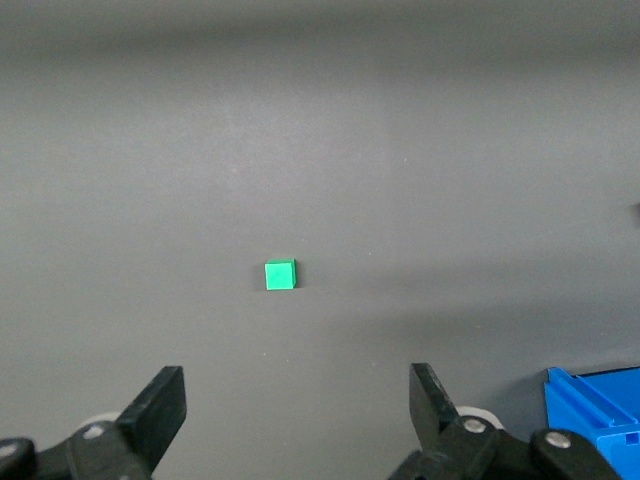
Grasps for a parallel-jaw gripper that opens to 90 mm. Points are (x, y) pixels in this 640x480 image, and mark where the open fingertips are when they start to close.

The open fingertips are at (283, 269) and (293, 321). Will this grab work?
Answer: No

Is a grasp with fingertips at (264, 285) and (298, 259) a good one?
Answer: Yes

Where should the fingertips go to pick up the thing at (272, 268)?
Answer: [[260, 274], [302, 271]]

